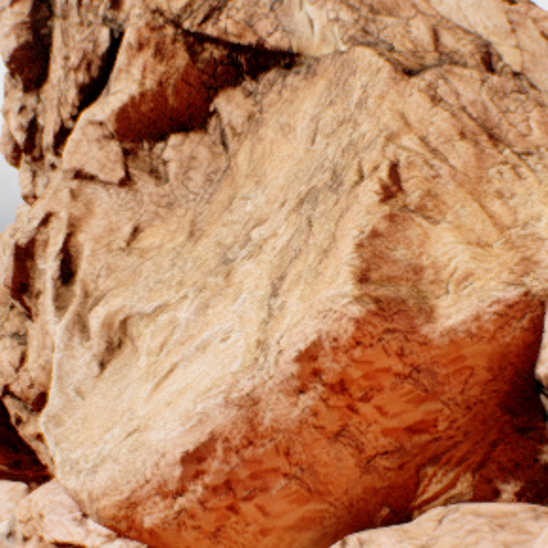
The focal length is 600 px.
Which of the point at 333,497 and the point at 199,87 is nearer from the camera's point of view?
the point at 333,497

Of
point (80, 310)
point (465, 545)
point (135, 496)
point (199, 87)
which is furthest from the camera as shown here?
point (199, 87)

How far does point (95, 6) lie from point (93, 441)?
50.7 ft

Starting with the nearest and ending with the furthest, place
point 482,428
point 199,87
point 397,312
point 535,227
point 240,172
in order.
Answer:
point 397,312 < point 482,428 < point 535,227 < point 240,172 < point 199,87

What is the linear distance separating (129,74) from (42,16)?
5.87 m

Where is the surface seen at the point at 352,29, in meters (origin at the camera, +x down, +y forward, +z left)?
(-7.66, 20.19, -2.40)

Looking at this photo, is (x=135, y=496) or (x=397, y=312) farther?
(x=397, y=312)

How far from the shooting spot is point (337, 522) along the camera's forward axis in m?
13.2

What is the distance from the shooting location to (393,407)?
42.3 feet

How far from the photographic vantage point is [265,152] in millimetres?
18007

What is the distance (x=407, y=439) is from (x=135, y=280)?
805 cm

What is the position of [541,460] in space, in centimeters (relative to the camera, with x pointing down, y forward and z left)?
(433, 1394, -612)

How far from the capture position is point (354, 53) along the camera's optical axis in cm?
1875

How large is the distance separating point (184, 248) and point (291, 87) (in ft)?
22.5

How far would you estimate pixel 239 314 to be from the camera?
13875mm

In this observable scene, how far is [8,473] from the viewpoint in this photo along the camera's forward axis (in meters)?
37.3

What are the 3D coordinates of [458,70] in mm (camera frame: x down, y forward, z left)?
(-5870, 18746, -5332)

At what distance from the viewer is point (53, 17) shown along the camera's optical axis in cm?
2293

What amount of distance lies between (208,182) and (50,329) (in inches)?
255

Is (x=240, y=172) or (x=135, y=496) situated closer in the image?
(x=135, y=496)

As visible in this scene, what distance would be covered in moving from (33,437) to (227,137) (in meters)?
11.8

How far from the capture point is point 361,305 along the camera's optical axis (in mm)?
12233

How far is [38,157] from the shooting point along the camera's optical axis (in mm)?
23136
